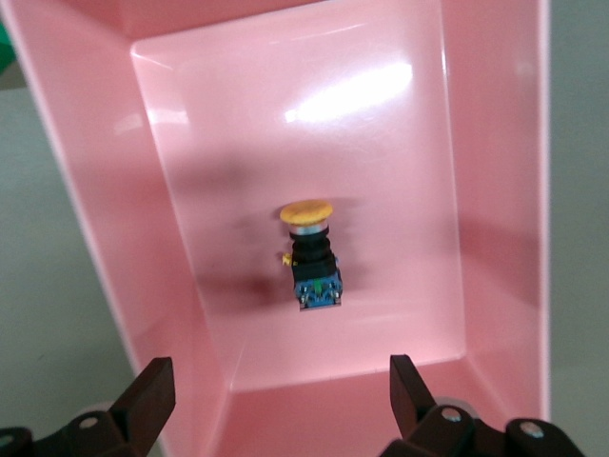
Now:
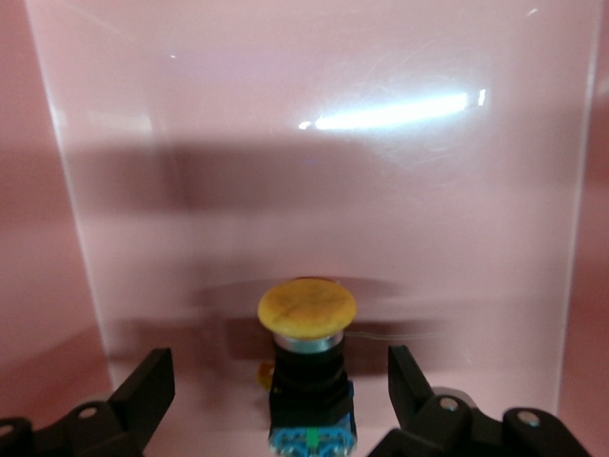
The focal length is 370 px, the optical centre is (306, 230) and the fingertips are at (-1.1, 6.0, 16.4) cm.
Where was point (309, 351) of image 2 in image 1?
[310, 232]
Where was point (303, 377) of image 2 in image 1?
[308, 252]
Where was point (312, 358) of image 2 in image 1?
[313, 236]
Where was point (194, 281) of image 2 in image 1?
[242, 213]
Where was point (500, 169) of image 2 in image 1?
[405, 125]
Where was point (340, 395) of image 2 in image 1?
[330, 260]
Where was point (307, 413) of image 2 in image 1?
[313, 273]
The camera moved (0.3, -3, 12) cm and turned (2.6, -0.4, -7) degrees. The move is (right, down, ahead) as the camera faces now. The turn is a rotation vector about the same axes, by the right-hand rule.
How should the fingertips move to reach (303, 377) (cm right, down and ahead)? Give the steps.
Match in image 1: (308, 252)
Lens distortion: small
Without the rotation = (308, 252) rotated by (-2.6, 0.4, 7) degrees = (307, 269)
Parallax in y = 269 - 377 = -108 px
Pixels from centre = 269 - 230 = 39 px
Depth = (focal length × move down - pixels from centre × move ahead) / parallax = (370 × (-3) - 39 × 12) / (-108) = (-1110 - 468) / (-108) = -1578 / (-108) = 14.6 cm
Right of the camera = (x - centre x) × depth / focal length = (303 - 306) × 14.6 / 370 = -0.1 cm
Down from the camera = (y - centre y) × depth / focal length = (377 - 230) × 14.6 / 370 = 5.8 cm
From the fingertips = (right, down, depth) - fingertips = (-0.1, 5.8, 14.6) - (-1.1, 6.0, 16.4) = (1.0, -0.2, -1.8) cm
Would the fingertips close on that exact spot? yes
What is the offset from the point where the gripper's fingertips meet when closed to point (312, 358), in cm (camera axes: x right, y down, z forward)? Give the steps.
Match in image 1: (313, 236)
Lens distortion: small
Without the rotation = (313, 236) rotated by (-2.6, 0.4, 7) degrees = (314, 254)
Parallax in y = 254 - 358 = -104 px
Pixels from centre = 254 - 230 = 24 px
Depth = (focal length × move down - pixels from centre × move ahead) / parallax = (370 × (-3) - 24 × 12) / (-104) = (-1110 - 288) / (-104) = -1398 / (-104) = 13.4 cm
Right of the camera = (x - centre x) × depth / focal length = (312 - 306) × 13.4 / 370 = 0.2 cm
Down from the camera = (y - centre y) × depth / focal length = (358 - 230) × 13.4 / 370 = 4.6 cm
From the fingertips = (right, down, depth) - fingertips = (0.2, 4.6, 13.4) - (-1.1, 6.0, 16.4) = (1.3, -1.4, -3.0) cm
Would the fingertips close on that exact spot? maybe
